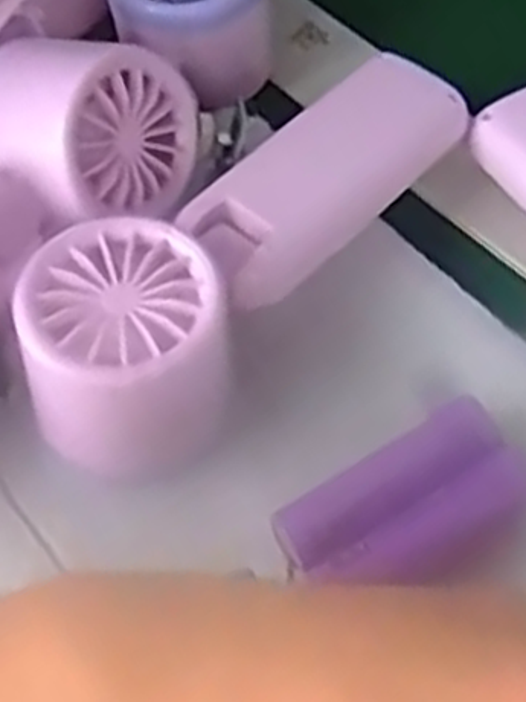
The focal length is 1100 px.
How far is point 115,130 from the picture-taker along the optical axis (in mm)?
315

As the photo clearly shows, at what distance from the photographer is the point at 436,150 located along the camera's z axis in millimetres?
350

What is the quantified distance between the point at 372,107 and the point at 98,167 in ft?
0.305

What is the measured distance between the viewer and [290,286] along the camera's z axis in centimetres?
31.8

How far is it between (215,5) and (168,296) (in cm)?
12.5

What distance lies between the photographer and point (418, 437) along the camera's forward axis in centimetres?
30.3

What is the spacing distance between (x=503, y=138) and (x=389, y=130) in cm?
4.3

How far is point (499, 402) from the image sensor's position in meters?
0.325

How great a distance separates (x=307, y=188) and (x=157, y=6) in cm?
8.8

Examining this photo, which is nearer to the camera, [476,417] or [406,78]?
[476,417]

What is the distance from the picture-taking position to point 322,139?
34.1 centimetres

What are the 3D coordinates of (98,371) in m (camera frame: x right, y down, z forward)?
(-0.041, 0.005, 0.274)

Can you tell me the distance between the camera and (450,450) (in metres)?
0.300

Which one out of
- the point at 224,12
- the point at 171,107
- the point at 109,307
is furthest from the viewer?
the point at 224,12

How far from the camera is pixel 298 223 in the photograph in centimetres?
32.1

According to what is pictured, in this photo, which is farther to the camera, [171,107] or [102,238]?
[171,107]

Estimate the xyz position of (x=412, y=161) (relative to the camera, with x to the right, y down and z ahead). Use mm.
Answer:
(47, -60, 344)

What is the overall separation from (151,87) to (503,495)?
0.500ft

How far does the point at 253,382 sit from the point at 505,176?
11.5 cm

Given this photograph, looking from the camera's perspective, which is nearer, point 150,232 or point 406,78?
point 150,232

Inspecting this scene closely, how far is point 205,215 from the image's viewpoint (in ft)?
1.056

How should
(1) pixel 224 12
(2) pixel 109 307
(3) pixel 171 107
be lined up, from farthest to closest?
(1) pixel 224 12, (3) pixel 171 107, (2) pixel 109 307

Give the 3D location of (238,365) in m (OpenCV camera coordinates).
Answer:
(-0.007, 0.004, 0.313)
